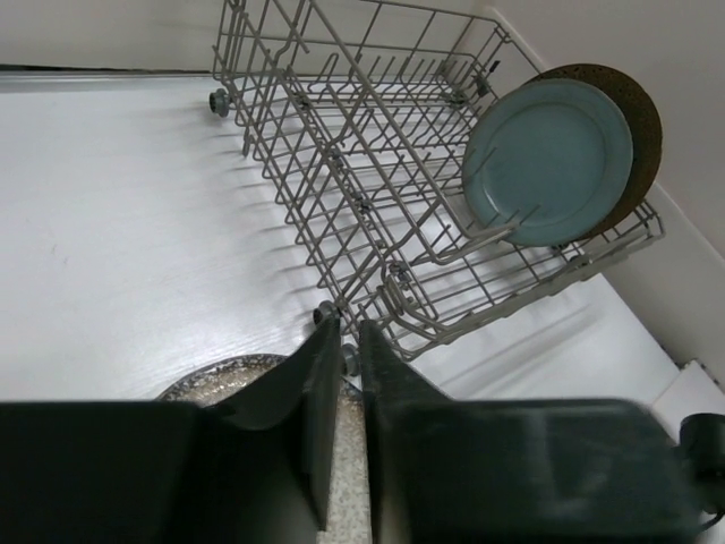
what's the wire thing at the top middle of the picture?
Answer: a dish rack
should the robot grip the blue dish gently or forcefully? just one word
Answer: gently
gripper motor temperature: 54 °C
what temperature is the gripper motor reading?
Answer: it's at 54 °c
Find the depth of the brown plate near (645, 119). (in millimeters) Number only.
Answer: 534
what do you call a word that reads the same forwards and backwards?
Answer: a word like that is called a palindrome.
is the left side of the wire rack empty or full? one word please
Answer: empty
